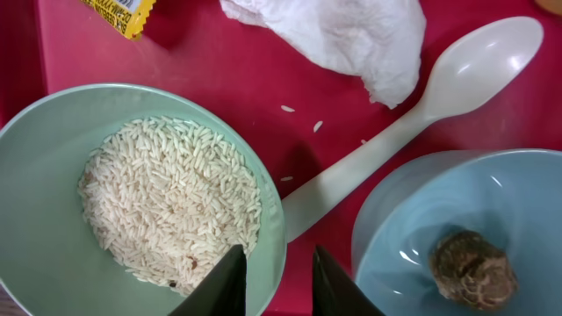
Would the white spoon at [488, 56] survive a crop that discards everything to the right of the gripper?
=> No
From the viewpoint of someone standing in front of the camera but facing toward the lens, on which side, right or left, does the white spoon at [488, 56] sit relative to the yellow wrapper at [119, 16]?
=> Left
